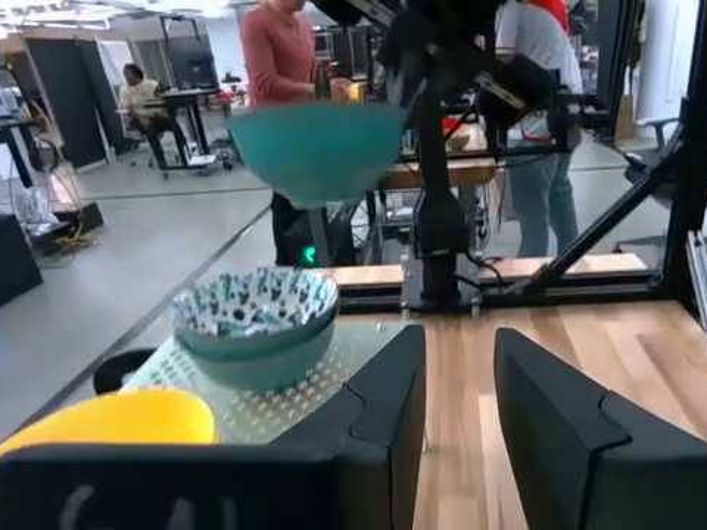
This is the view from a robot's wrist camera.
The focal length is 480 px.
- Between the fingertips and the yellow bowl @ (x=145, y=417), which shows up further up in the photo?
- the fingertips
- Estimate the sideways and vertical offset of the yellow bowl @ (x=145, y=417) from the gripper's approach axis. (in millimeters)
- 178mm left, 125mm down
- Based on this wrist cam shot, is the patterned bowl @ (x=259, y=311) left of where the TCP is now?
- yes
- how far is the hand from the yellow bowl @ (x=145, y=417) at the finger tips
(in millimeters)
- about 259mm
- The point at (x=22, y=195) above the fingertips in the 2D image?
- yes
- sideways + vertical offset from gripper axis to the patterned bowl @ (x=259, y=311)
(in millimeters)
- 150mm left, 115mm down
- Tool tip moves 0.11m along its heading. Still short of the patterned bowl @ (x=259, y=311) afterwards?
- yes
